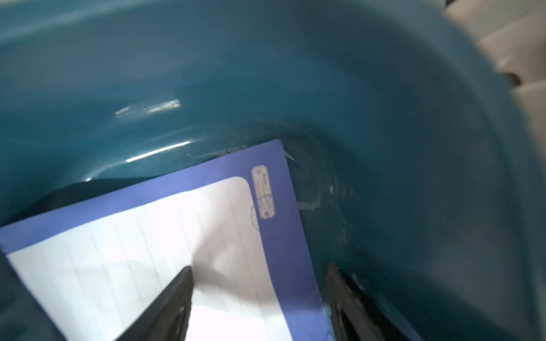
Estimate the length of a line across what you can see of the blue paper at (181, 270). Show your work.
True size: about 12.3 cm
Endpoints: (42, 307), (305, 239)
Apparent size = sqrt((305 - 42)^2 + (307 - 239)^2) = 272 px
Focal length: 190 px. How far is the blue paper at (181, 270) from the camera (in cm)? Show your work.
Distance = focal length * true size / apparent size = 190 * 12.3 / 272 = 8.6 cm
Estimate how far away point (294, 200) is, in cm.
9.3
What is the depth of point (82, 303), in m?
0.089
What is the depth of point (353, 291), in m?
0.073
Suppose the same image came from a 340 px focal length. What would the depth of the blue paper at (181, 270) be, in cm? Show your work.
Distance = focal length * true size / apparent size = 340 * 12.3 / 272 = 15.4 cm
